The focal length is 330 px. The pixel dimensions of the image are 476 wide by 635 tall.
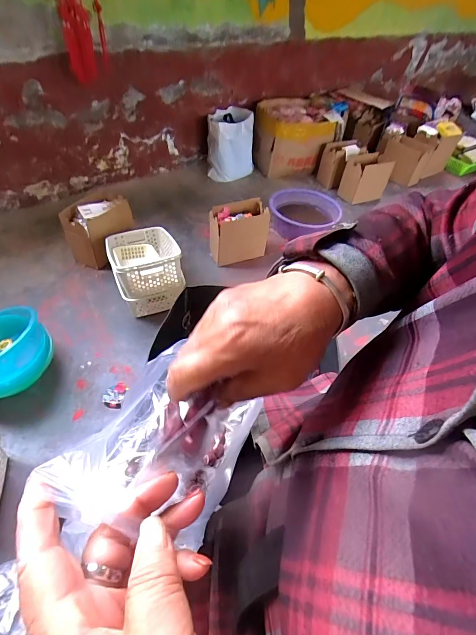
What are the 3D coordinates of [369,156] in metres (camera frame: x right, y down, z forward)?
(0.635, -0.777, 1.619)

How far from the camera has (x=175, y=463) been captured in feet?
1.04

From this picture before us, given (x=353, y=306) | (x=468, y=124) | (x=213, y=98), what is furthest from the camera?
(x=468, y=124)

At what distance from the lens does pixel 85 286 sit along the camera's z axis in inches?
43.76

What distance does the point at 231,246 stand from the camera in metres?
1.21

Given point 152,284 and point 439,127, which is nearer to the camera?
point 152,284

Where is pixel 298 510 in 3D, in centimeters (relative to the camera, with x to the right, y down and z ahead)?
(4.0, 12.8, 22.2)

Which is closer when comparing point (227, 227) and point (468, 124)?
point (227, 227)

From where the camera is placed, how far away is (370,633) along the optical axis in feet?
0.47

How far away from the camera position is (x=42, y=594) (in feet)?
0.43

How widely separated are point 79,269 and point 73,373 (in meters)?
0.41

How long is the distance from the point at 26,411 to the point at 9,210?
991 millimetres

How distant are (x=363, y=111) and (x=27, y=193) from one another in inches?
72.24

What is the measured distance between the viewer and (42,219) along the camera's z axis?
1.44 meters

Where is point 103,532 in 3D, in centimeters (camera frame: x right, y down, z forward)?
(-6.7, 10.7, 16.6)

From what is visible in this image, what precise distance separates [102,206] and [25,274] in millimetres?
347

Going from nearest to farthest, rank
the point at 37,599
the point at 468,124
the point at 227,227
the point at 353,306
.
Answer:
the point at 37,599
the point at 353,306
the point at 227,227
the point at 468,124

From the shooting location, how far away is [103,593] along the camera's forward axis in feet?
0.48

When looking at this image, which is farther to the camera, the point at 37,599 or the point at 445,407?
the point at 445,407

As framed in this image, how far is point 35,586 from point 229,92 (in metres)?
2.00

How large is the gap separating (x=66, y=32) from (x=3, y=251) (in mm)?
788

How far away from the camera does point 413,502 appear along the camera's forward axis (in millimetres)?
158

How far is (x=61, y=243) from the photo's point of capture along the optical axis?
4.133 ft
